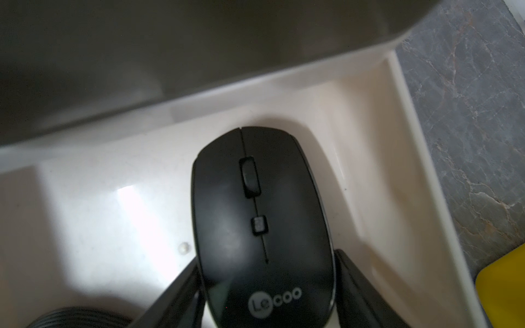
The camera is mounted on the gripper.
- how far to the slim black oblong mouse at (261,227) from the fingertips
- 3.0 centimeters
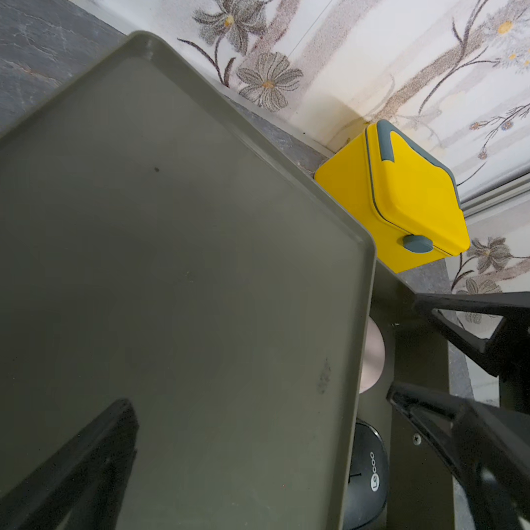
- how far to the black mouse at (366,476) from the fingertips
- 16.6 centimeters
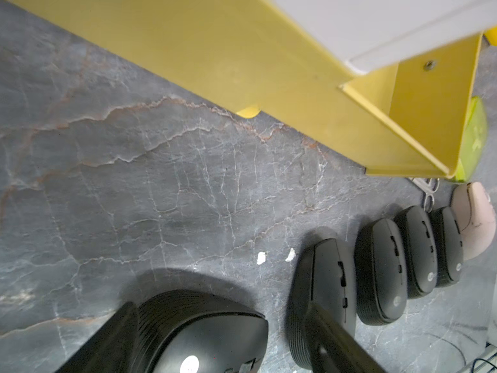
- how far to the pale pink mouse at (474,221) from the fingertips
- 38.6 centimeters
